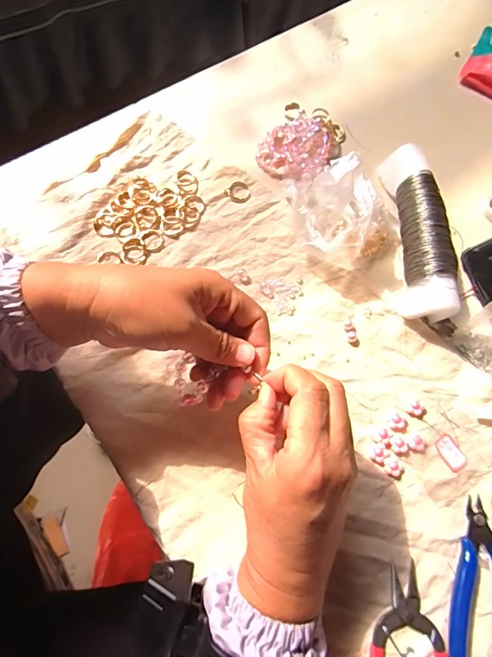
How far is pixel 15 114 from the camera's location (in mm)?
822

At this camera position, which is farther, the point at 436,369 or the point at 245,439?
the point at 436,369

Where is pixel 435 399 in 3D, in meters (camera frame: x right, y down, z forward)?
(0.167, 0.062, 0.344)

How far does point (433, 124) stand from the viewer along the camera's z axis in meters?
0.453

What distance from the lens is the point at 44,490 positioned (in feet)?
2.545

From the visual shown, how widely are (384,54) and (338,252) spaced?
1.011 feet

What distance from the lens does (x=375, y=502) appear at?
0.315 meters

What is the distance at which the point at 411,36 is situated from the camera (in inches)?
19.32

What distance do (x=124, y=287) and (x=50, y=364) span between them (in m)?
0.089

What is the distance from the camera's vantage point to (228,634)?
229 millimetres

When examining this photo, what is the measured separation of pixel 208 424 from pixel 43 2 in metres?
0.815

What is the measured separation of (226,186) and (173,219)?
6.5 cm

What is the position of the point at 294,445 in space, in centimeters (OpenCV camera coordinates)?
(2.8, 6.8, 22.6)

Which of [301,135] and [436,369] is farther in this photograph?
[301,135]

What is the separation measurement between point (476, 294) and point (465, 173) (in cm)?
15.0

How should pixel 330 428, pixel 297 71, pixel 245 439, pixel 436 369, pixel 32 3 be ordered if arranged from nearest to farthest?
pixel 330 428 < pixel 245 439 < pixel 436 369 < pixel 297 71 < pixel 32 3

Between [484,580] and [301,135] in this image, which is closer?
[484,580]

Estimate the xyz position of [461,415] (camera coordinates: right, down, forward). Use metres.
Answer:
(0.188, 0.076, 0.340)

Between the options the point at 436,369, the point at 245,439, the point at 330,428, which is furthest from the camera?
the point at 436,369

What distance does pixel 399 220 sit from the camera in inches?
15.11

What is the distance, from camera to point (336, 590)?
296 mm

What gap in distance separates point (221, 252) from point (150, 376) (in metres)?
0.136

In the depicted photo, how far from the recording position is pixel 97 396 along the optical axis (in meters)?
0.327
